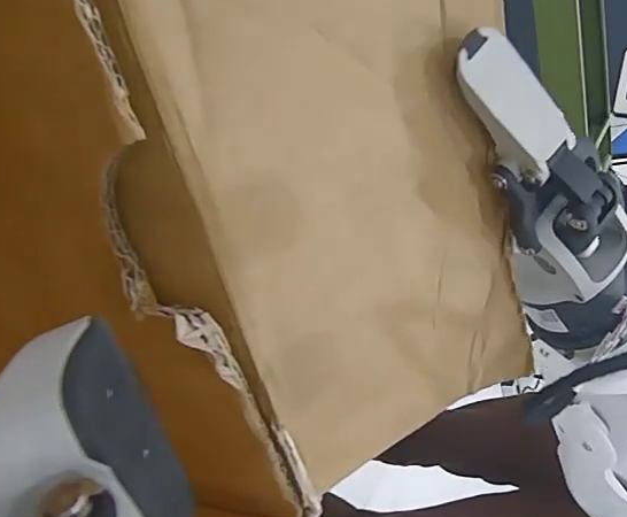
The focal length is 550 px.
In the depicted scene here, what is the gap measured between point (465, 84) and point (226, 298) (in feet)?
0.364

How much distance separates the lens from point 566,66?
28.79 inches

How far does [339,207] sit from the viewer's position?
6.96 inches

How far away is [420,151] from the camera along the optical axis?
196mm

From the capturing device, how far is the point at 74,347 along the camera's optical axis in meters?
0.099

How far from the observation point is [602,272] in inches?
8.89

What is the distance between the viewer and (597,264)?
22.6 centimetres

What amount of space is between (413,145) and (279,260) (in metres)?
0.067

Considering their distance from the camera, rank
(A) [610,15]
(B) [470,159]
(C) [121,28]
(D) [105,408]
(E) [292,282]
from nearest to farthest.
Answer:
(D) [105,408] → (C) [121,28] → (E) [292,282] → (B) [470,159] → (A) [610,15]

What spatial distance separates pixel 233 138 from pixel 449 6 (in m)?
0.094

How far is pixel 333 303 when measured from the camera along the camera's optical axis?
0.178 metres

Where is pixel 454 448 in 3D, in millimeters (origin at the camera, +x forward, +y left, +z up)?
(1028, -274, -374)

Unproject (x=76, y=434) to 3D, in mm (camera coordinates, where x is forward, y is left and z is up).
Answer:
(86, 36, -27)

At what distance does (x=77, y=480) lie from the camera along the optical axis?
0.081 metres

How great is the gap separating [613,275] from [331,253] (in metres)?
0.136

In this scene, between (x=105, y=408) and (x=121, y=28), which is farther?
(x=121, y=28)

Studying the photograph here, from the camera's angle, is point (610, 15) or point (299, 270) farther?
point (610, 15)

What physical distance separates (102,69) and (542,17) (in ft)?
2.414

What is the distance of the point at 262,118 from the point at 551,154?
0.112 meters

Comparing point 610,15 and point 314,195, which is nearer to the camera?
point 314,195

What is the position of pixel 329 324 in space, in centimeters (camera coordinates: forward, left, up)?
(17.7, -0.5, -2.1)

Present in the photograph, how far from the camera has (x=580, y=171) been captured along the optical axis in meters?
0.206

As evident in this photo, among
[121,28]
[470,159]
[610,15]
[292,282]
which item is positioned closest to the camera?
[121,28]
